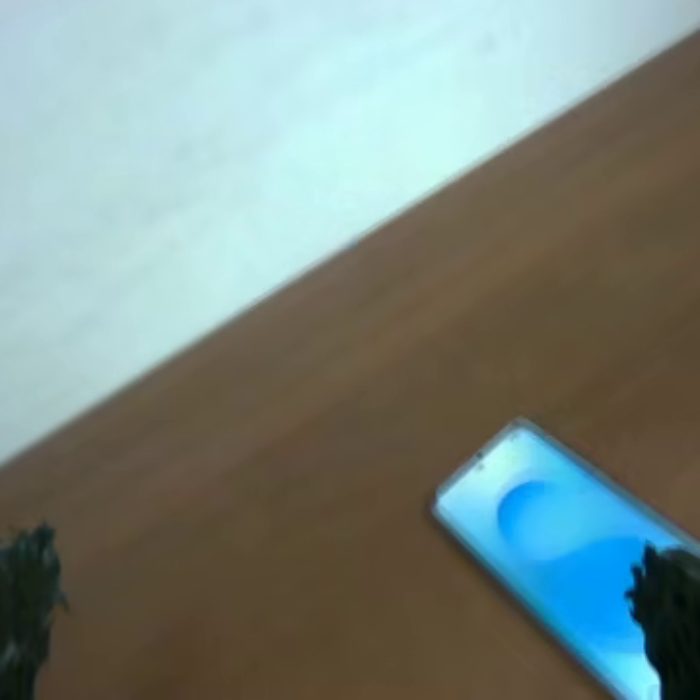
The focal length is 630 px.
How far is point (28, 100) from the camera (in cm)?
39.2
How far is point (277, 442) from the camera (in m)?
0.430
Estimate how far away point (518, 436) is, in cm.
36.7
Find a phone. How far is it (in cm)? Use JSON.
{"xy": [541, 516], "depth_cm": 33.2}
